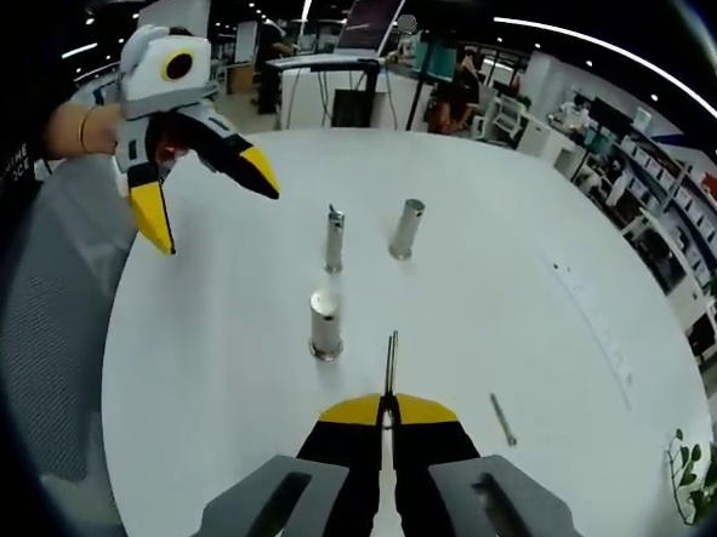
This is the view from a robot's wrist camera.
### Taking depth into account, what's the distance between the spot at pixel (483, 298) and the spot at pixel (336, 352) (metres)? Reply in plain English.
From the spot at pixel (483, 298) to the spot at pixel (336, 352) it is 0.16 metres.

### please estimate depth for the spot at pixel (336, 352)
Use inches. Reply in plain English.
The spot at pixel (336, 352) is at a depth of 8 inches.

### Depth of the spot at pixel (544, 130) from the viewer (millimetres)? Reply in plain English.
The distance from the camera to the spot at pixel (544, 130) is 2229 millimetres.

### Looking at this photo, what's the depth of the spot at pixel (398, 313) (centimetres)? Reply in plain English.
From where the picture was taken, the spot at pixel (398, 313) is about 23 centimetres away.

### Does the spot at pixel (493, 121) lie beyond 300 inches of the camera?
No.

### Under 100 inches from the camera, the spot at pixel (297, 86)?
Yes.

